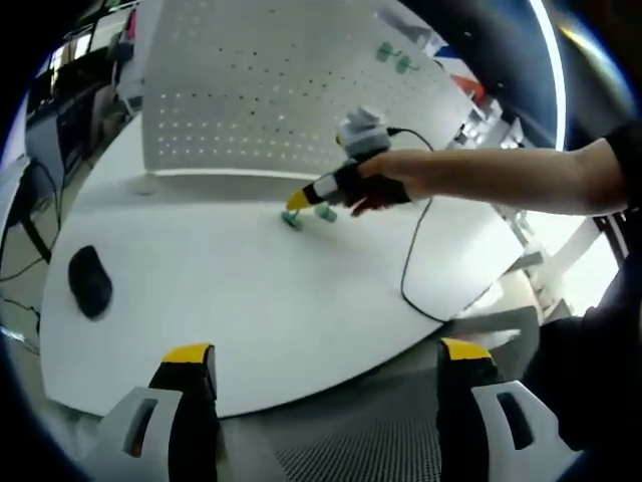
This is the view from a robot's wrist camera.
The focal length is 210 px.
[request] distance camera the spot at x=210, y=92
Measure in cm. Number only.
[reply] 22.4
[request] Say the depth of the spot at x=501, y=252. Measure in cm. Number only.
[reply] 76.7
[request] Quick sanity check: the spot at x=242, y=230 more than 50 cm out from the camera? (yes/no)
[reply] No
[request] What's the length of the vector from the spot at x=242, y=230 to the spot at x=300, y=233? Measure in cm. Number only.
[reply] 9.2
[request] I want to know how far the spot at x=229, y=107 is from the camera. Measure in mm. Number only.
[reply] 259
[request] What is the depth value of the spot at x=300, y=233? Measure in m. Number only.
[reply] 0.339
